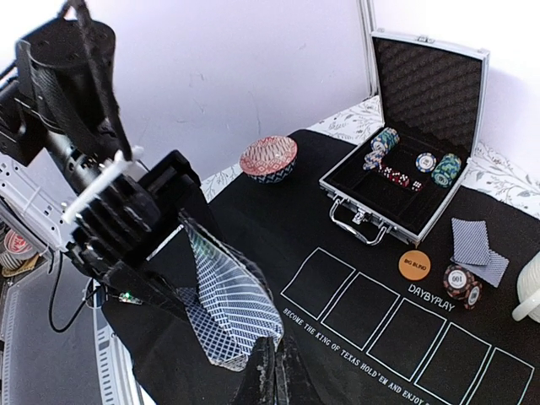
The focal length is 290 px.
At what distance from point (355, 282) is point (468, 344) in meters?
0.19

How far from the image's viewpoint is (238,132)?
26.97 inches

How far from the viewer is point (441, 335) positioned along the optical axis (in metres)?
0.30

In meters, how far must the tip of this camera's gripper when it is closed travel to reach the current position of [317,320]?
0.30

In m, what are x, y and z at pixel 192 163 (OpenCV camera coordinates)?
(-0.192, -0.092, 0.682)

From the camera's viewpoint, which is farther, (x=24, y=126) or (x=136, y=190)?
(x=24, y=126)

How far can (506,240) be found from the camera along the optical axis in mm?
346

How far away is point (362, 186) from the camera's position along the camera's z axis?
491 millimetres

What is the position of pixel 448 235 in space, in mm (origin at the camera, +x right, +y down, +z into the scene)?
(276, 54, 389)

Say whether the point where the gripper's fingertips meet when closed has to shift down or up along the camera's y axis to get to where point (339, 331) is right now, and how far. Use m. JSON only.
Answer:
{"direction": "down", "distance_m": 0.121}

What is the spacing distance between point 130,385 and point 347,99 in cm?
82.3

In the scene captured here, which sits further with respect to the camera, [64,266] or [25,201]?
[64,266]

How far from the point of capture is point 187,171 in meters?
0.19

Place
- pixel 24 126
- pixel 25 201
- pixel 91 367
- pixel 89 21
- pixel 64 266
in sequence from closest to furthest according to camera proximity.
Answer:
pixel 89 21 → pixel 24 126 → pixel 25 201 → pixel 91 367 → pixel 64 266

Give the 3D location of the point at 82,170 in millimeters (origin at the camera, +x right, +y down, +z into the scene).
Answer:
(-130, -21, 168)

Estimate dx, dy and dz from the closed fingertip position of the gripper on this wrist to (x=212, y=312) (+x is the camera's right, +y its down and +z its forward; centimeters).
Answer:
(-3.6, 1.3, 6.4)

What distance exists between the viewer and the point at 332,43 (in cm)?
63.2

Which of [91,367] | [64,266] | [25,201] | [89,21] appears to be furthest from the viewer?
[64,266]

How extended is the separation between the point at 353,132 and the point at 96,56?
0.59 meters

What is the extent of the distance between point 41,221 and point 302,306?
1.384 feet

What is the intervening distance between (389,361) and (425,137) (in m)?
0.40

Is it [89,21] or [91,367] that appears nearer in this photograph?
[89,21]

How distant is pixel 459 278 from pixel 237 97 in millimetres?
567

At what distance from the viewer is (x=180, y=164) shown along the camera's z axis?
0.18m

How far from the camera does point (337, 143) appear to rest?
60.6 centimetres

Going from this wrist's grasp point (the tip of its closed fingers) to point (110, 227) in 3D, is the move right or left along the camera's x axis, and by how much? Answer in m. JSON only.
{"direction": "left", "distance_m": 0.059}

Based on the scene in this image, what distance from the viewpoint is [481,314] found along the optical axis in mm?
296
